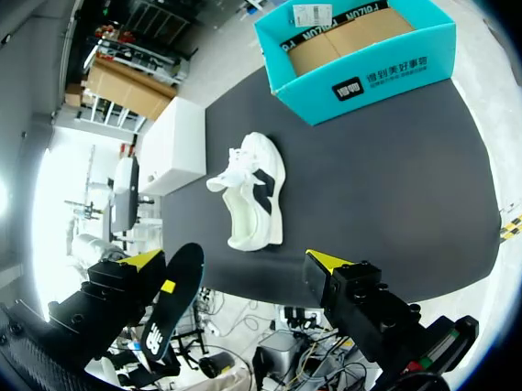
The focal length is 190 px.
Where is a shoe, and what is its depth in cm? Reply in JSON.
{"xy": [254, 177], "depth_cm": 42.1}
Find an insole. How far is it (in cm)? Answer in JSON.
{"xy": [184, 270], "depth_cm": 33.2}
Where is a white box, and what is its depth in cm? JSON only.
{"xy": [172, 160], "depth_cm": 60.0}
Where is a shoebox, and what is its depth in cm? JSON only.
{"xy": [358, 41], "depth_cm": 31.7}
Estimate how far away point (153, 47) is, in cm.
283.3
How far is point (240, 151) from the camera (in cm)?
46.3
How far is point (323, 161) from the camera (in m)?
0.388
